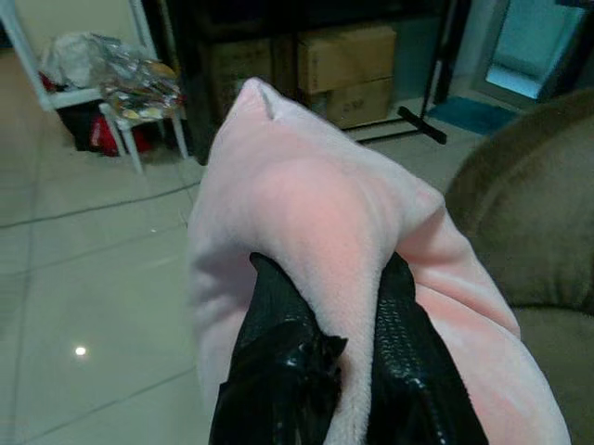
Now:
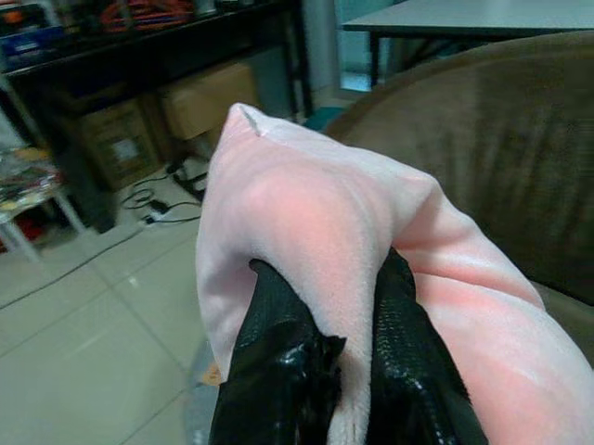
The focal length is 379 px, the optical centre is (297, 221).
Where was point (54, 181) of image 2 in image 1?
[175, 101]
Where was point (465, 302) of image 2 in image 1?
moved
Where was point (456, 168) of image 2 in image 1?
out of view
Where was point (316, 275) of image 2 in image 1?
moved
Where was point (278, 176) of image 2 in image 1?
moved
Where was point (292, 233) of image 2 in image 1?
moved
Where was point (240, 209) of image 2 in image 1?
moved
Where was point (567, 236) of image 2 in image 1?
out of view
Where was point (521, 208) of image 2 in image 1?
out of view
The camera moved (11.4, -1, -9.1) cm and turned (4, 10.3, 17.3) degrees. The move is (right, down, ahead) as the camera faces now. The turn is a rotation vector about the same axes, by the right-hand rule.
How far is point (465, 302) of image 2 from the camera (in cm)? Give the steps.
In image 1: it moved, so can't triangulate
Depth by eye ≈ 11.1 cm
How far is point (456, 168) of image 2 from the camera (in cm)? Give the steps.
In image 1: out of view, so can't triangulate
Depth by eye ≈ 64.0 cm
